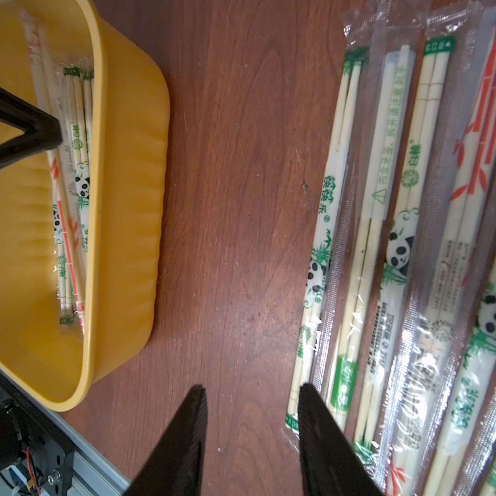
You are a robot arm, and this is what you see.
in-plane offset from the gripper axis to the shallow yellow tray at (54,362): Left: 16.1cm; down: 8.5cm
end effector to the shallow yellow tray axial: 9.2cm
